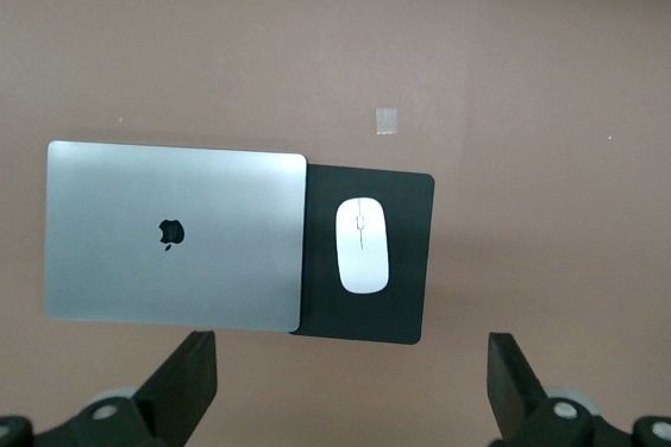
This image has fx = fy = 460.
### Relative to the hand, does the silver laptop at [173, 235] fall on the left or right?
left

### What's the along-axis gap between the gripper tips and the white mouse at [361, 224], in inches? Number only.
14.3

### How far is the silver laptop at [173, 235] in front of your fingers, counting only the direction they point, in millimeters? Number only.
367

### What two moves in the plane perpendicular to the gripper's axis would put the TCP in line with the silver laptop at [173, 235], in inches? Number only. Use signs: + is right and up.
-9.2, -1.9

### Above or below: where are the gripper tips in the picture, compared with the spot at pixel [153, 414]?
above

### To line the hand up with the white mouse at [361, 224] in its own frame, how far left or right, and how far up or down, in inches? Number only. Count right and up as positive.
-0.6, -1.3

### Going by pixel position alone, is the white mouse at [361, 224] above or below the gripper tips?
above

